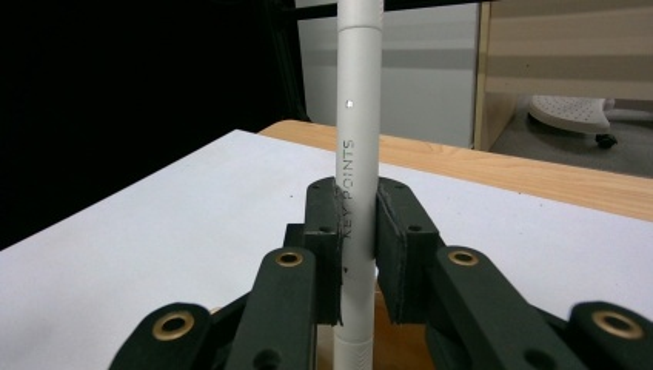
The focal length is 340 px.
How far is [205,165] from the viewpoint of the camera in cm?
44.0

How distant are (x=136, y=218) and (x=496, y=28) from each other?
1272mm

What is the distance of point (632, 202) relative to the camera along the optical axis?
282 millimetres

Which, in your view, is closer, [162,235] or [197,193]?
[162,235]

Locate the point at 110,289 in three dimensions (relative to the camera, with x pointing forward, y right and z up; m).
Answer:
(0.273, -0.177, -0.086)

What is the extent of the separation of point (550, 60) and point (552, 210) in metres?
1.120

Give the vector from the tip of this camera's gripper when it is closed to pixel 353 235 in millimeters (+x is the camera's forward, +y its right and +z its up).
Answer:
(-18, -1, -8)

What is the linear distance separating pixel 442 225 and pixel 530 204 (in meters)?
0.075

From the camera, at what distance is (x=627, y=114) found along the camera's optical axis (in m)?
1.558

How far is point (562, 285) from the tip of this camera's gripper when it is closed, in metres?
0.175

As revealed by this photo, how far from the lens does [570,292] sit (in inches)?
7.90

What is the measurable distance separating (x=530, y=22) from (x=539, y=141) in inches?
24.20

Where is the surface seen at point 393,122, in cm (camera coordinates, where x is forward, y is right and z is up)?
(157.8, 31.8, 29.2)

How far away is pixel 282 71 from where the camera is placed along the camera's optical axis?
1.309m

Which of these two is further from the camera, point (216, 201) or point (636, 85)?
point (636, 85)

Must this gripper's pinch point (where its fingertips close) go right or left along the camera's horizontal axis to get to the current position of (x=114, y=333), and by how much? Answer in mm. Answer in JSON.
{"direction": "left", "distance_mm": 157}

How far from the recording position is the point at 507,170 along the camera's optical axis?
0.353m

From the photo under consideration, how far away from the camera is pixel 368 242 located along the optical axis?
95mm

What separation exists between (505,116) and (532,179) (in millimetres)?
1504

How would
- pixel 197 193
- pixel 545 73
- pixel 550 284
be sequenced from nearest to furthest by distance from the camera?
pixel 550 284 < pixel 197 193 < pixel 545 73

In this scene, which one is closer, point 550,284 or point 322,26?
point 550,284

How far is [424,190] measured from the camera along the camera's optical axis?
1.029 ft

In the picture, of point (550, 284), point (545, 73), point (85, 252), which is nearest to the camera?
point (550, 284)

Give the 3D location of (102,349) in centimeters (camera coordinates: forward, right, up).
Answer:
(22.4, -15.1, -11.1)

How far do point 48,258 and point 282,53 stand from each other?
1.136 meters

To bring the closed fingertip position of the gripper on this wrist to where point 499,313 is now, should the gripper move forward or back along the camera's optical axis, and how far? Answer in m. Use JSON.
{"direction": "back", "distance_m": 0.059}

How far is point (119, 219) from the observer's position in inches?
14.21
